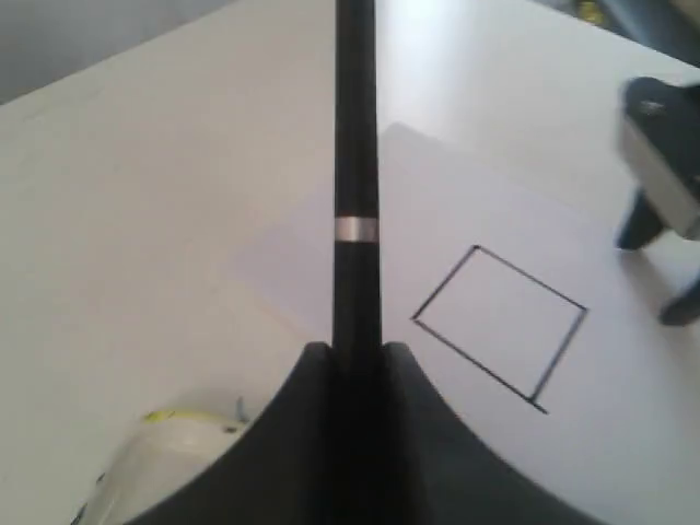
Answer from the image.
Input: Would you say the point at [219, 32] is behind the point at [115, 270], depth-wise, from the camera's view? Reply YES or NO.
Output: YES
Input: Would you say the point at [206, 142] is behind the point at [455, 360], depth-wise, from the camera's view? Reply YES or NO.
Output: YES
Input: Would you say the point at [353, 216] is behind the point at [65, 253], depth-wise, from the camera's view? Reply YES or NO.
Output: NO
